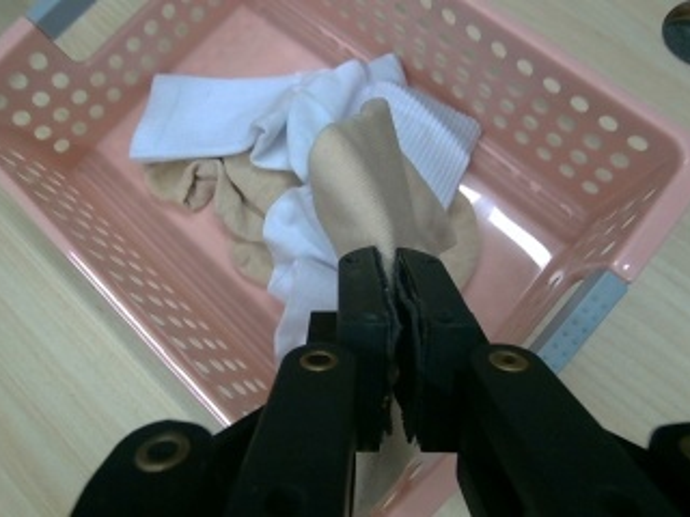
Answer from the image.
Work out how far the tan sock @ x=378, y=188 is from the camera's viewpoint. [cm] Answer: 13.6 centimeters.
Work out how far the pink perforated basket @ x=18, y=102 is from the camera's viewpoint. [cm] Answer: 25.1 centimeters.
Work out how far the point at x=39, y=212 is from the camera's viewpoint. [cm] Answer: 20.9 centimeters.
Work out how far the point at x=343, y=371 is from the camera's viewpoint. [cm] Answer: 6.9 centimeters.
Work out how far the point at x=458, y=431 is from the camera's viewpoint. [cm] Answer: 7.8 centimeters.
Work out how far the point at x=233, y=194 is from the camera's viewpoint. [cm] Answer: 26.9 centimeters.
